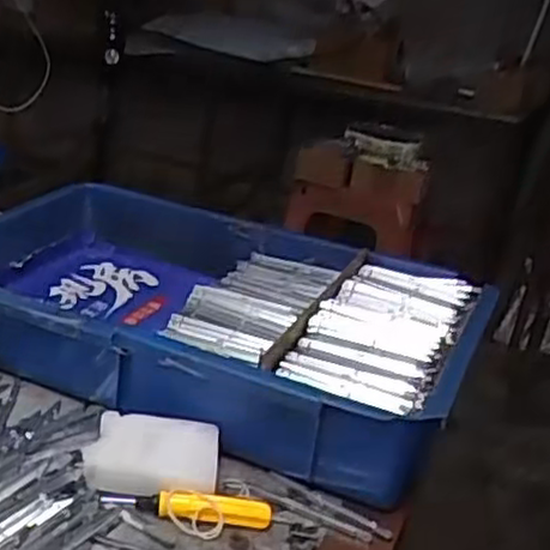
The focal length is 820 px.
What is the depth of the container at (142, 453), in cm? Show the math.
Edge pixels: (82, 449), (218, 465)
Real span ≈ 9.1 cm
Apparent span = sqrt((218 - 82)^2 + (465 - 449)^2) = 137 px
Depth = focal length * real span / apparent span = 820 * 9.1 / 137 = 54.5 cm
